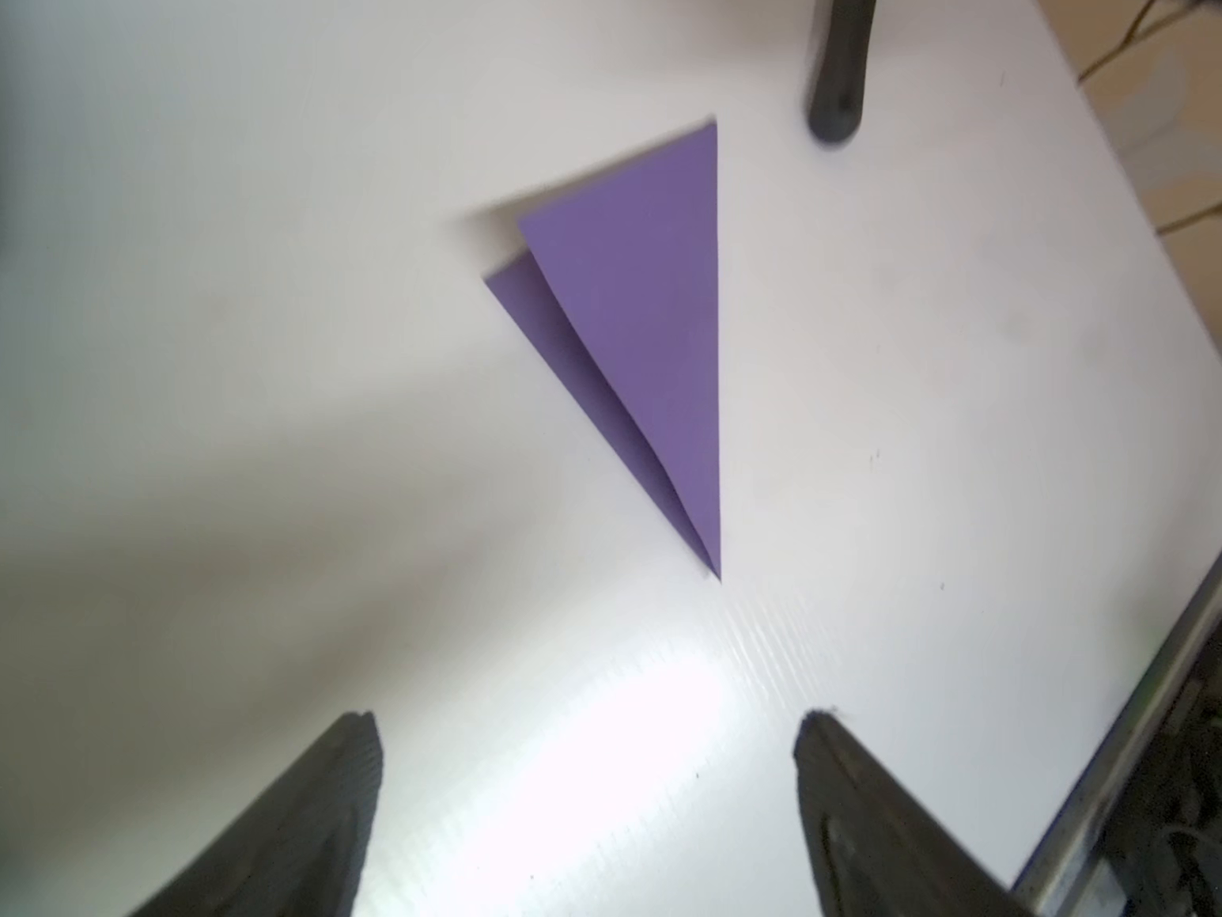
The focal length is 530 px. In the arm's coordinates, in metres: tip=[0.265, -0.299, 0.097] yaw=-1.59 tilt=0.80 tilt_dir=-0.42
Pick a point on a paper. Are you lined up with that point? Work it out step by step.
Paper: at (641, 331)
Where the gripper would land if lowered vertically: (487, 670)
Error right in the picture ~ 0.057 m
Error up in the picture ~ 0.121 m
Picture right, in the arm's axes = (cos(yaw), sin(yaw)) = (cos(-1.59), sin(-1.59)) = (-0.019, -1.000)
Picture up, in the arm's axes = (-sin(yaw), cos(yaw)) = (1.000, -0.019)
Move = error right * picture right + error up * picture up = 0.057 * (-0.019, -1.000) + 0.121 * (1.000, -0.019) = (0.120, -0.059) m
New position = tip + move = (0.265, -0.299) + (0.120, -0.059) = (0.385, -0.358) m
Distance to move = sqrt(0.120**2 + (-0.059)**2) = 0.134 m
Lined up (within 0.02 m)? 0.134 >= 0.02, so no
